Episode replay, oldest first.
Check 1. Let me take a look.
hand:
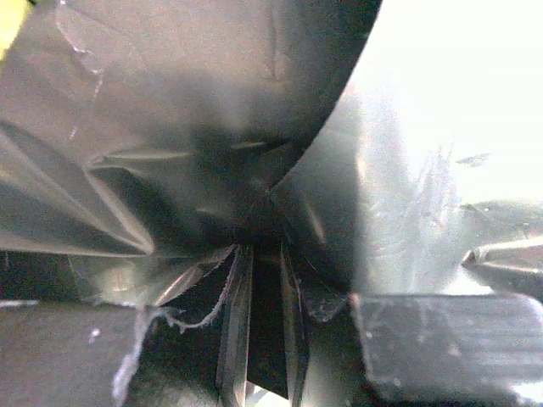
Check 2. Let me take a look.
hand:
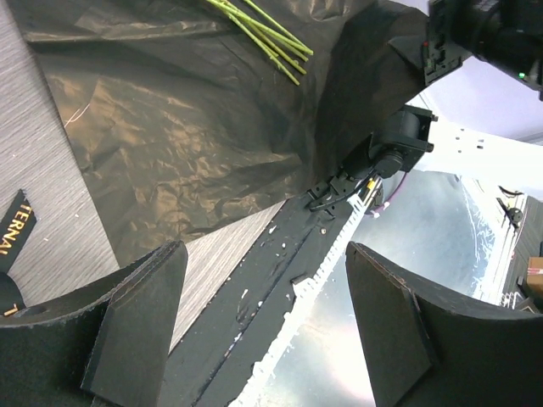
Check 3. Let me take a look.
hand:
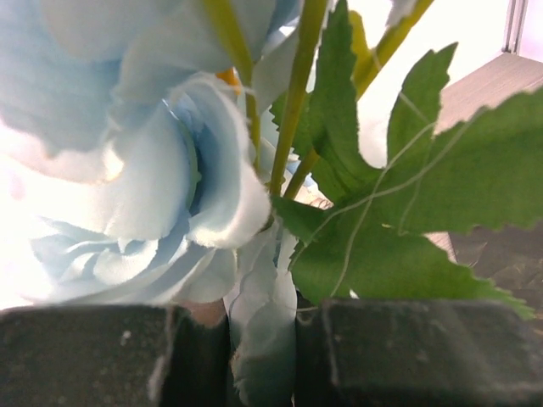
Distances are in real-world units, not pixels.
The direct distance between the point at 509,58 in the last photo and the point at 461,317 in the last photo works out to 109.8 centimeters.
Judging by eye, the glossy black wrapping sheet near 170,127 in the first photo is 13.2 centimeters from the camera.
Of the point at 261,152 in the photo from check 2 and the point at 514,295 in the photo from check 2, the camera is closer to the point at 261,152 in the photo from check 2.
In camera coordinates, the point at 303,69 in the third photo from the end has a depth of 13.3 centimeters.
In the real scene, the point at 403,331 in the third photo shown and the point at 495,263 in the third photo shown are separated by 63.1 centimeters, point to point.
